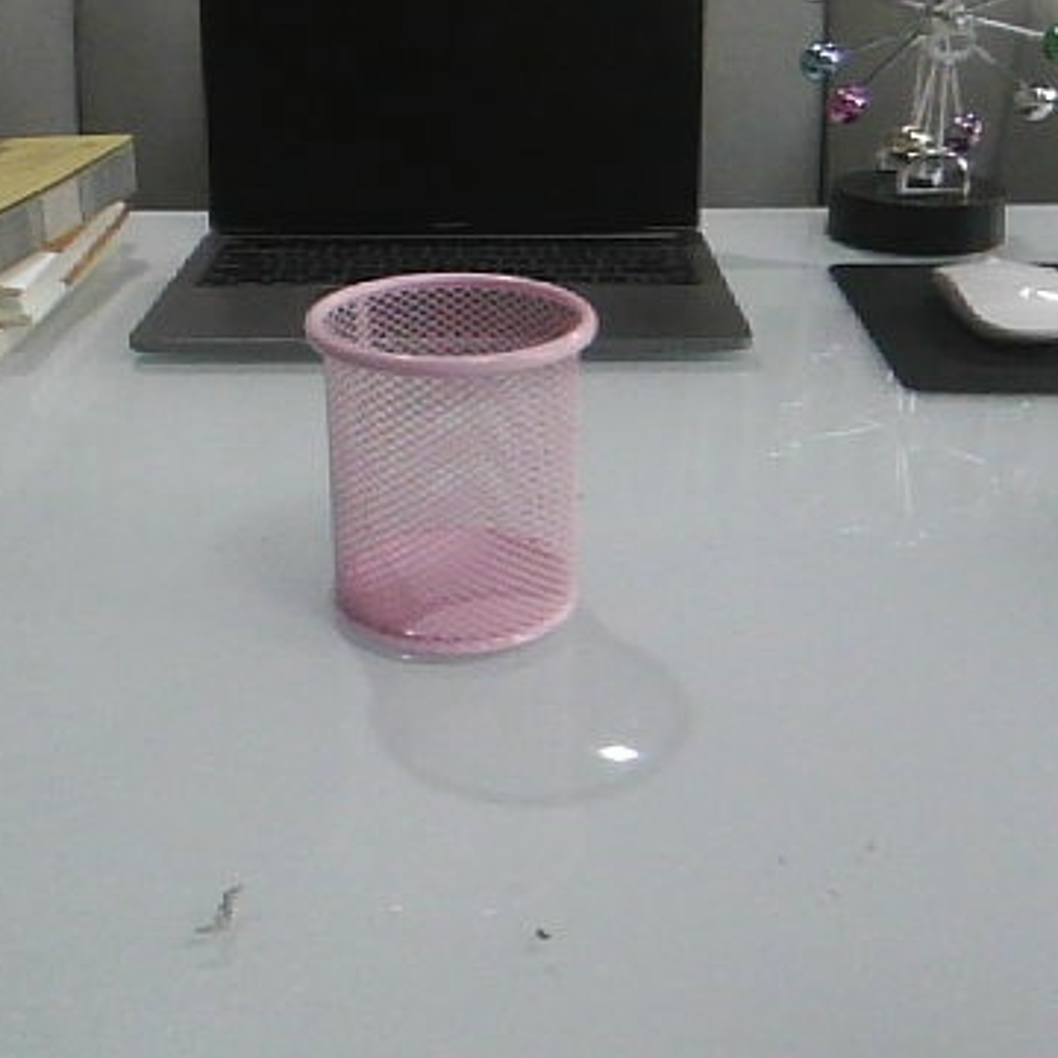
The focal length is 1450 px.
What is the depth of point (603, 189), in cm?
87.7
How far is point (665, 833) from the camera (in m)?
0.375
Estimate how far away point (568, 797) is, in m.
0.388
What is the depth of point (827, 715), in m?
0.422
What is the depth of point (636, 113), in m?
0.869
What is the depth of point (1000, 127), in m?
1.091
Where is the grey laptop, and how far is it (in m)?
(468, 69), 0.864 m
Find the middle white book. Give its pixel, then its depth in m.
(22, 292), 0.706 m
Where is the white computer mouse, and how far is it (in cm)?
(994, 295), 70.6 cm
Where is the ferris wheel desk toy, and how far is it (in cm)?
(915, 192), 87.7 cm
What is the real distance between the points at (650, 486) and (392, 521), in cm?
17.0
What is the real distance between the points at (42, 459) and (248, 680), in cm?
20.3
